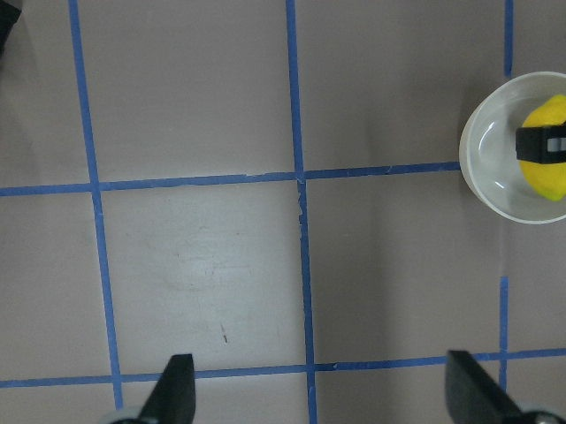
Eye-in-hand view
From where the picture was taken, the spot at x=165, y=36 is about four hundred fifty-seven millimetres away.
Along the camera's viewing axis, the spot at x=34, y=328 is five hundred millimetres out.
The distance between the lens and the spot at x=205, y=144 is four hundred seventy-four millimetres.
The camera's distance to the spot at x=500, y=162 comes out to four hundred seventy-eight millimetres.
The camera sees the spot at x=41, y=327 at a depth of five hundred millimetres.
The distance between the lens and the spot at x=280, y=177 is four hundred seventy-nine millimetres.
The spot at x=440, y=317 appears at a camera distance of five hundred four millimetres.
